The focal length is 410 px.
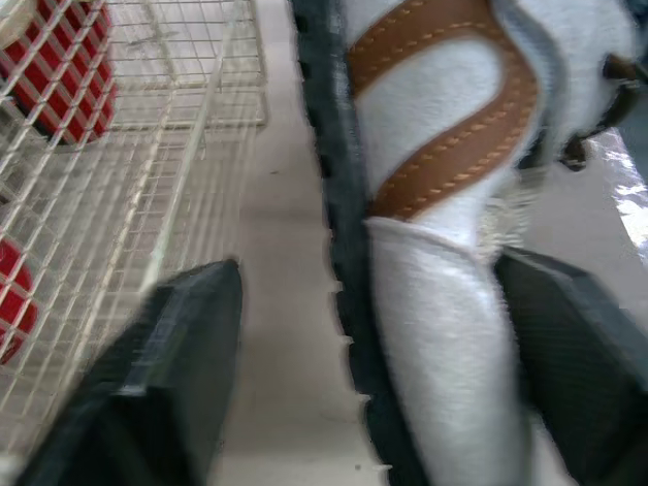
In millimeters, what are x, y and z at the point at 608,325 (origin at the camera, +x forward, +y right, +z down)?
(64, 45, 13)

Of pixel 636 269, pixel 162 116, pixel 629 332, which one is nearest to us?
pixel 629 332

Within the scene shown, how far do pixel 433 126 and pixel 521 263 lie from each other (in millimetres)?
36

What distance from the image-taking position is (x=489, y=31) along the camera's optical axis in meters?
0.072

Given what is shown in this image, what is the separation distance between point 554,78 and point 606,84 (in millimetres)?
18

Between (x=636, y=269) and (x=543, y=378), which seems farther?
(x=636, y=269)

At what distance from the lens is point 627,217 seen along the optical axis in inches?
9.57

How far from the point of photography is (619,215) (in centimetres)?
24.4

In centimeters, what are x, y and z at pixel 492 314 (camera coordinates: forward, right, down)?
(7.1, 2.9, 1.2)

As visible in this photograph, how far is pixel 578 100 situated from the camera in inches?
3.26

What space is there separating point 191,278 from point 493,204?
61 mm

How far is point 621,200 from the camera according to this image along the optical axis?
24.9 cm

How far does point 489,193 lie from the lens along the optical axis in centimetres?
7.3

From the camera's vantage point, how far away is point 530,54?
7.5cm

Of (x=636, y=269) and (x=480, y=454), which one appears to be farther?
(x=636, y=269)

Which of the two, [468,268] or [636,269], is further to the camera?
[636,269]

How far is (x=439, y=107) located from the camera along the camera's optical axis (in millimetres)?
73

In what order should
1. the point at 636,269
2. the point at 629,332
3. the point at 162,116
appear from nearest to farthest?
the point at 629,332
the point at 636,269
the point at 162,116

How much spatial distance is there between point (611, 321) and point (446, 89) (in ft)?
0.157

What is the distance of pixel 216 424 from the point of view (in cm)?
7.6

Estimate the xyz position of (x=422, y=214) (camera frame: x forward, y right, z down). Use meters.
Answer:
(0.072, 0.017, -0.005)

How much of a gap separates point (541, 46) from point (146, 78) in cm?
30.0
